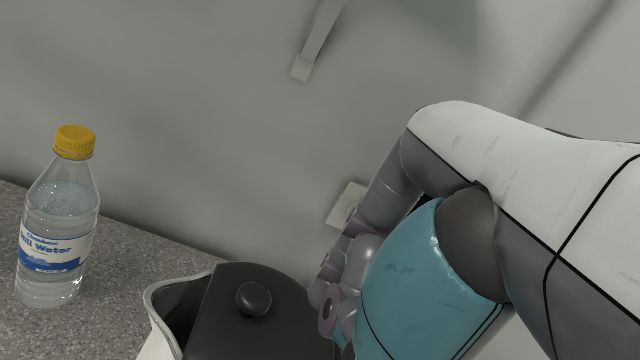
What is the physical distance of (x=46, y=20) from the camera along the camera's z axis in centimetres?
45.0

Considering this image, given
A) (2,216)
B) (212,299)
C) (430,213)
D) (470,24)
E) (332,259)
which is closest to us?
(430,213)

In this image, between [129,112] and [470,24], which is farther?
[129,112]

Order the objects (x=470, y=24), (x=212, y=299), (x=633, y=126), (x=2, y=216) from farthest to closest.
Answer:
(x=2, y=216)
(x=470, y=24)
(x=633, y=126)
(x=212, y=299)

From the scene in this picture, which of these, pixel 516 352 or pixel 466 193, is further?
pixel 516 352

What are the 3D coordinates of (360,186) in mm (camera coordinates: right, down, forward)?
(59, 9, 548)

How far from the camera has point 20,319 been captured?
0.402 meters

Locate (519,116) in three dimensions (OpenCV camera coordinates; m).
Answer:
(0.267, -0.085, 0.505)

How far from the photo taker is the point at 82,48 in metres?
0.465

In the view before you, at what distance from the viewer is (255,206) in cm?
57.5

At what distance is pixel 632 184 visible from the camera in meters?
0.066

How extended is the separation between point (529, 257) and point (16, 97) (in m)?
0.621

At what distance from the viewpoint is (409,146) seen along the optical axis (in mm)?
140

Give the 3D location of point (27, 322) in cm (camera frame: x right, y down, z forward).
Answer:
(-31.2, 15.2, 40.2)

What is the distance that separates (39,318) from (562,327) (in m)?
0.504

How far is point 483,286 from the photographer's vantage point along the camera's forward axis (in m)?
0.089

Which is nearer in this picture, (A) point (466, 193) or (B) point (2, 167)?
(A) point (466, 193)

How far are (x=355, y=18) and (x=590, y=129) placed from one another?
0.925ft

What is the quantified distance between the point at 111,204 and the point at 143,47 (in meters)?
0.250

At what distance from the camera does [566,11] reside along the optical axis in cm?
44.3

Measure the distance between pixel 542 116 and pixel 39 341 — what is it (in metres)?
0.623

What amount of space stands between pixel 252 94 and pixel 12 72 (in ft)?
0.997

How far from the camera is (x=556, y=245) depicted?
0.234ft
